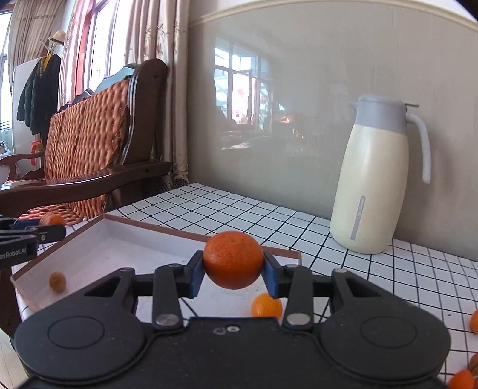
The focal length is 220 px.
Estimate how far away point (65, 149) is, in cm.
96.2
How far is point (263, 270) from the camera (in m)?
0.126
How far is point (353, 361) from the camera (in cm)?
3.7
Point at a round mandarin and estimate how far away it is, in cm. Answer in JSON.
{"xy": [233, 259], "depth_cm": 12.1}
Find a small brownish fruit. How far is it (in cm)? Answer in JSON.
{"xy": [57, 280], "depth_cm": 21.9}
